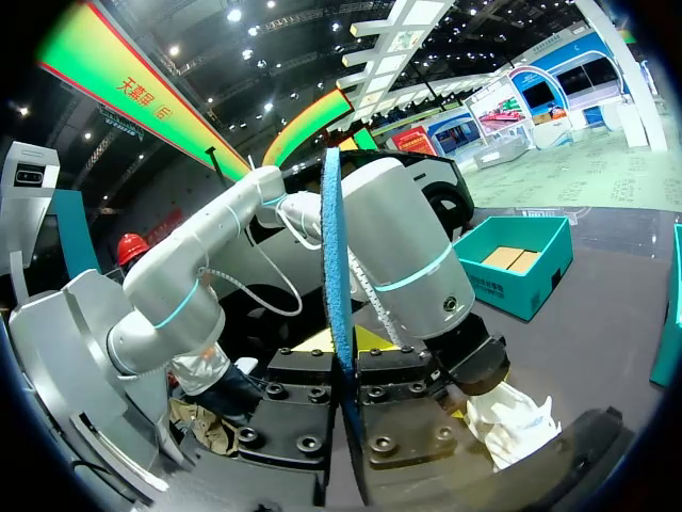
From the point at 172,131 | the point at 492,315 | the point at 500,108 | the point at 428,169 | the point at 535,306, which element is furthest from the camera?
the point at 500,108

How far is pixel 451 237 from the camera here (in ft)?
9.700

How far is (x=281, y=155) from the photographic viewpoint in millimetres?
6344

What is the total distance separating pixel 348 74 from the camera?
19.281 ft

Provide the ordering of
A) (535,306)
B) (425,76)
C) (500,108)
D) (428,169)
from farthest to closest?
(425,76)
(500,108)
(428,169)
(535,306)

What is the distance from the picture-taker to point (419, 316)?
209 millimetres

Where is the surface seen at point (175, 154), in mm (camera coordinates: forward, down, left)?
(5041, -2807, 5224)

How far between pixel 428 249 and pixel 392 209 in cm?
4.9

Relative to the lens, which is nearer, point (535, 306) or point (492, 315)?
point (535, 306)

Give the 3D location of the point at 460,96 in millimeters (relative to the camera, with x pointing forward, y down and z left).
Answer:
(6570, -5825, -4482)

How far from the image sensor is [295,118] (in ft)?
20.090

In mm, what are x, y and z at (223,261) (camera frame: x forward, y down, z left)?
(2403, 189, 1455)

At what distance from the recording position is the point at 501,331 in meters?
0.436

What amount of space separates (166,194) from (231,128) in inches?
119.89

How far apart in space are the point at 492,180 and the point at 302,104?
6.103m

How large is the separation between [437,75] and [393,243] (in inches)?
369.79

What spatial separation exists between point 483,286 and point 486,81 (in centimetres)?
969.0

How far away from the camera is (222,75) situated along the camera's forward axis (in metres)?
3.729

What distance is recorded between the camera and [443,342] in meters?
0.225

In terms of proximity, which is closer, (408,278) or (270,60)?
(408,278)

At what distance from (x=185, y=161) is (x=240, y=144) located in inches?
77.67

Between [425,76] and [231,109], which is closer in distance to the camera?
[231,109]

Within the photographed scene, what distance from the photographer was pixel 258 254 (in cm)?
249.7
